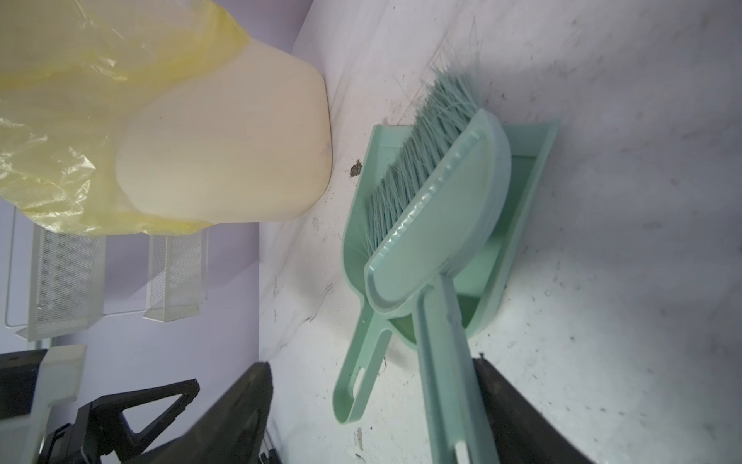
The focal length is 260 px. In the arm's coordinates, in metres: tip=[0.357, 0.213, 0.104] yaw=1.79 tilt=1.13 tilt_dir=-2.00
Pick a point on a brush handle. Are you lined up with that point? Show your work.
Brush handle: at (445, 382)
Where the gripper would land, going straight down: (502, 334)
Error right in the image ≈ 0.021 m (measured in the arm's xy plane; from this camera angle, the point appears left of the landing spot)
Error up in the image ≈ 0.001 m
Image right, in the arm's axes = (cos(yaw), sin(yaw)) = (cos(1.79), sin(1.79)) = (-0.217, 0.976)
Image up, in the arm's axes = (-sin(yaw), cos(yaw)) = (-0.976, -0.217)
Move = error right × image right + error up × image up = 0.021 × (-0.217, 0.976) + 0.001 × (-0.976, -0.217) = (-0.006, 0.020) m
New position = tip + move = (0.357, 0.213) + (-0.006, 0.020) = (0.351, 0.233) m
Length of the move = √((-0.006)² + 0.020²) = 0.021 m
Lined up (within 0.02 m)? 0.021 ≥ 0.02, so no
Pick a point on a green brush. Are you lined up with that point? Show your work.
Green brush: at (441, 188)
Where the gripper would land, going straight down: (502, 334)
Error right in the image ≈ -0.009 m
Error up in the image ≈ 0.073 m
Image right, in the arm's axes = (cos(yaw), sin(yaw)) = (cos(1.79), sin(1.79)) = (-0.217, 0.976)
Image up, in the arm's axes = (-sin(yaw), cos(yaw)) = (-0.976, -0.217)
Move = error right × image right + error up × image up = -0.009 × (-0.217, 0.976) + 0.073 × (-0.976, -0.217) = (-0.069, -0.025) m
New position = tip + move = (0.357, 0.213) + (-0.069, -0.025) = (0.288, 0.188) m
Length of the move = √((-0.069)² + (-0.025)²) = 0.073 m
Lined up (within 0.02 m)? 0.073 ≥ 0.02, so no
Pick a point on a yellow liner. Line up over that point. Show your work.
Yellow liner: at (74, 132)
Where the gripper would land, going straight down: (502, 334)
Error right in the image ≈ -0.180 m
Error up in the image ≈ 0.123 m
Image right, in the arm's axes = (cos(yaw), sin(yaw)) = (cos(1.79), sin(1.79)) = (-0.217, 0.976)
Image up, in the arm's axes = (-sin(yaw), cos(yaw)) = (-0.976, -0.217)
Move = error right × image right + error up × image up = -0.180 × (-0.217, 0.976) + 0.123 × (-0.976, -0.217) = (-0.081, -0.202) m
New position = tip + move = (0.357, 0.213) + (-0.081, -0.202) = (0.276, 0.011) m
Length of the move = √((-0.081)² + (-0.202)²) = 0.218 m
Already lined up (within 0.02 m)? 0.218 ≥ 0.02, so no
